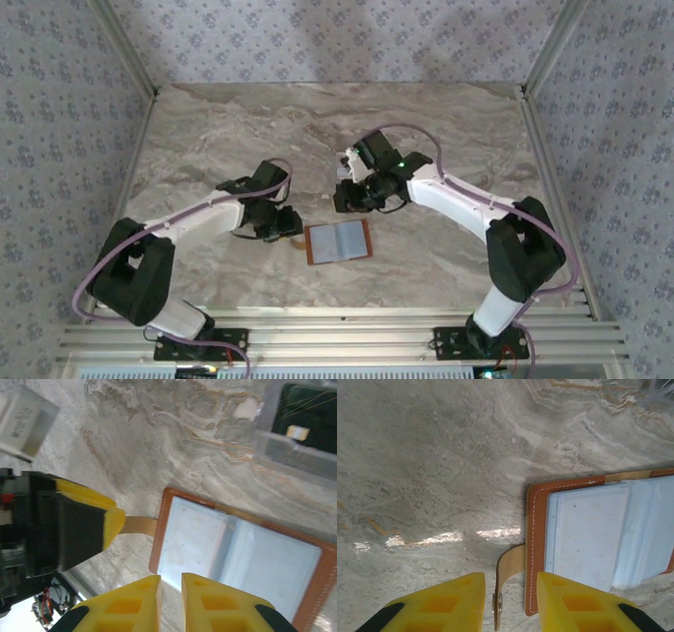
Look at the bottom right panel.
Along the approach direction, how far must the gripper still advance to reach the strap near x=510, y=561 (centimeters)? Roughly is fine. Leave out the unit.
4
